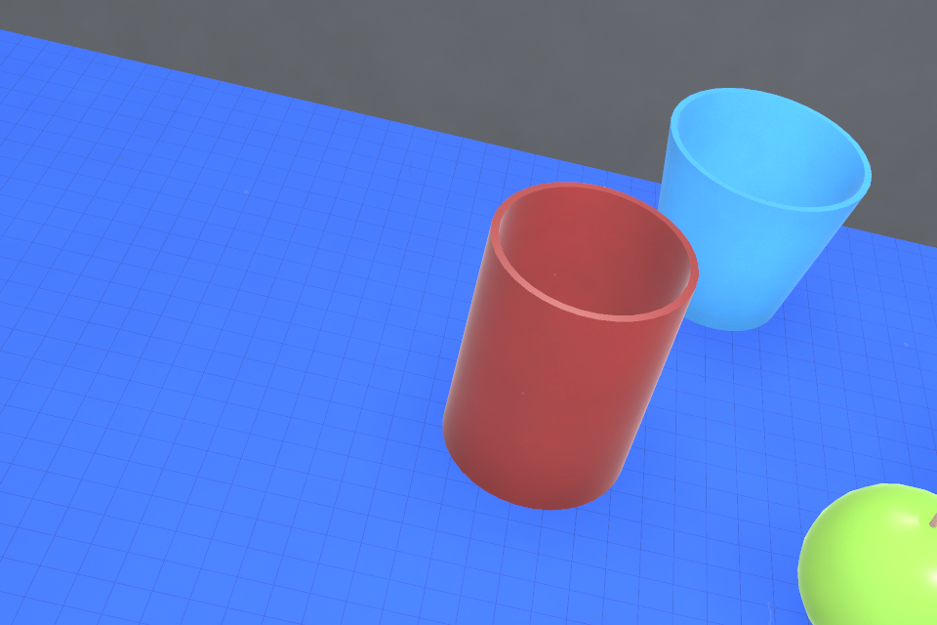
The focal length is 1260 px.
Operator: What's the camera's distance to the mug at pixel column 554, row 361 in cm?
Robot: 43.2cm
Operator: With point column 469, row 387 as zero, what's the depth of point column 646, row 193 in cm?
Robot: 18.1cm
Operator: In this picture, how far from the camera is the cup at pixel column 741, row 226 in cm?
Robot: 52.9cm
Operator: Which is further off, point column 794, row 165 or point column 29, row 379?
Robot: Point column 794, row 165
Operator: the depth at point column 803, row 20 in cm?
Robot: 79.2cm
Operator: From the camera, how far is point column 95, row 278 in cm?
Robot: 53.0cm
